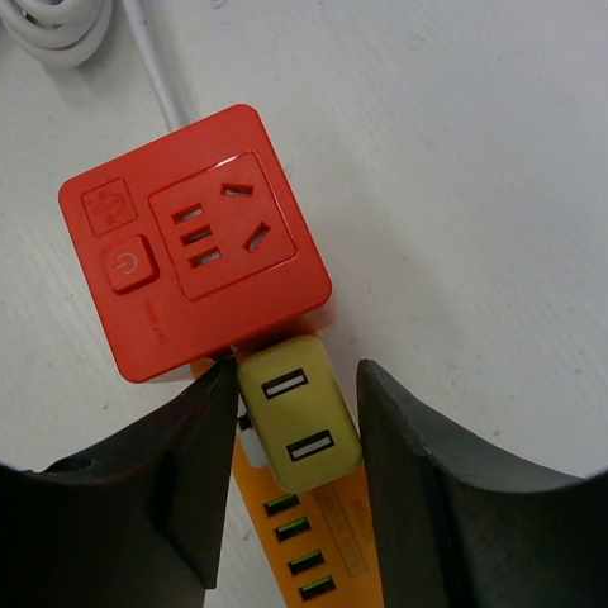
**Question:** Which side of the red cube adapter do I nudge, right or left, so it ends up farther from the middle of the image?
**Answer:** Right.

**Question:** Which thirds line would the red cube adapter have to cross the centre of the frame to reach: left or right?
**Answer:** Right.

